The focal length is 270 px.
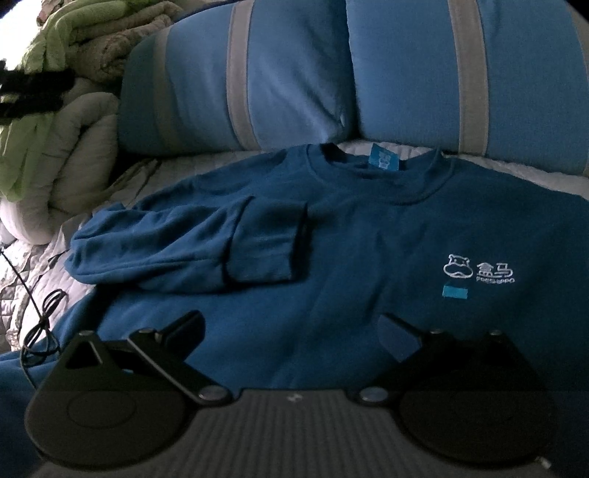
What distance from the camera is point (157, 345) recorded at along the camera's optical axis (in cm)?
7.8

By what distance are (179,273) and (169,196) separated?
17.9 cm

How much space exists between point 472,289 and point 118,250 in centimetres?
35.4

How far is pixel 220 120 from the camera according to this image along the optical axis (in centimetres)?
45.8

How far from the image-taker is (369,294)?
195 millimetres

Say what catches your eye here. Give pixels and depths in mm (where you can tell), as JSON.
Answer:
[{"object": "blue sweatshirt", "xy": [331, 276], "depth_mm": 214}, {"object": "thin black cable", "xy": [41, 316]}]

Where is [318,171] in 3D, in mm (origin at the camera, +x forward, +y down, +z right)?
(322, -92, 34)

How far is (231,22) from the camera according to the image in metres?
0.361

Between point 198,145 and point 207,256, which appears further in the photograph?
point 198,145

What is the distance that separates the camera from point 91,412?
3.9 cm

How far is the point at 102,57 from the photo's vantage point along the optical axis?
43.5 cm

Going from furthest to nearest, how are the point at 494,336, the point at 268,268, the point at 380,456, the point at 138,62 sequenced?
the point at 138,62 → the point at 268,268 → the point at 494,336 → the point at 380,456

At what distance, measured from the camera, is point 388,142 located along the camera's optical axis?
14.97 inches

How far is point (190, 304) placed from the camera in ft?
0.738

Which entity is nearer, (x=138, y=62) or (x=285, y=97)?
(x=285, y=97)

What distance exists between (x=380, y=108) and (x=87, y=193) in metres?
0.617

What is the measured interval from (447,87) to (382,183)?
188 mm

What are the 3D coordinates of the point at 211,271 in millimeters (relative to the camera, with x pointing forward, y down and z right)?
(232, 21, -69)
